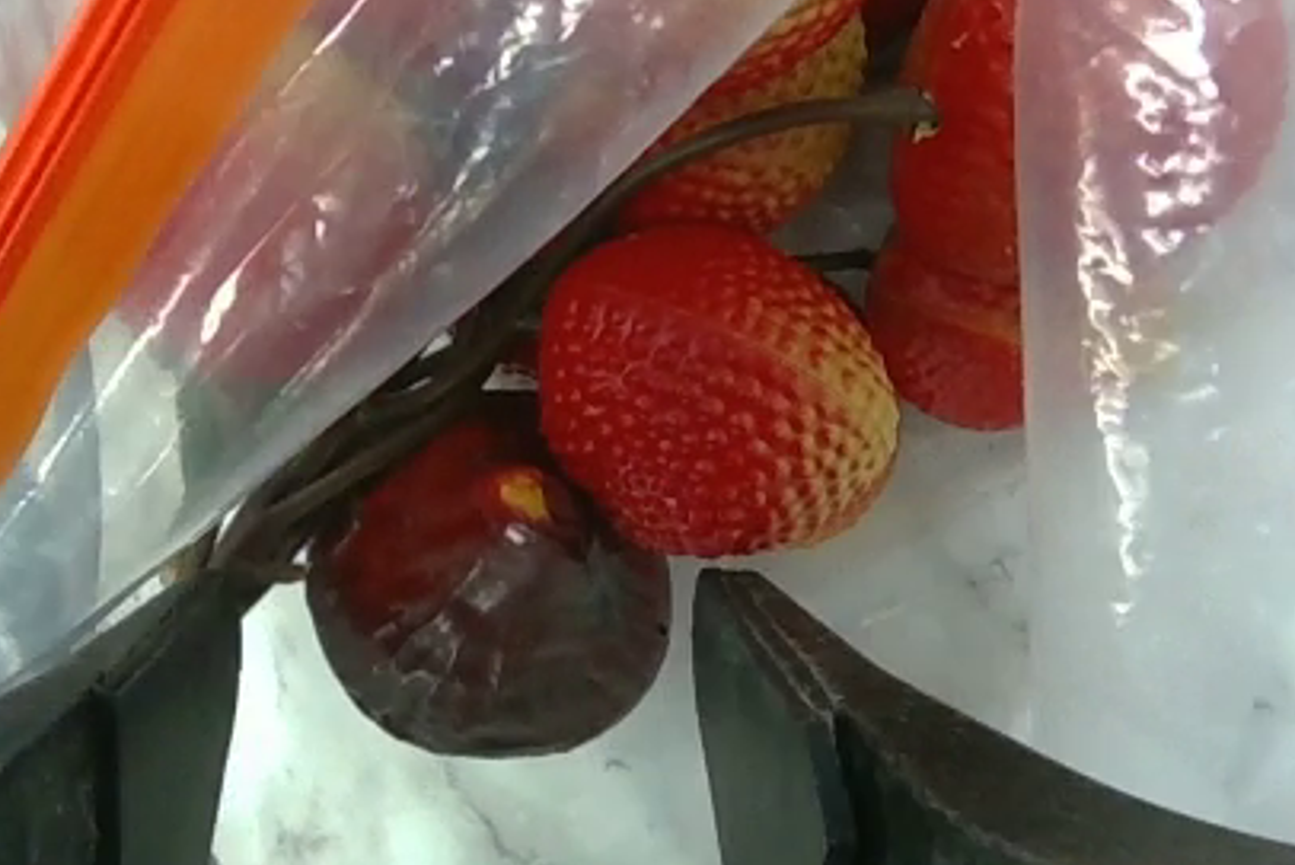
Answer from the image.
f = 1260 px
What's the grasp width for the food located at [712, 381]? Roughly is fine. The food located at [712, 381] has a width of 0.04 metres.
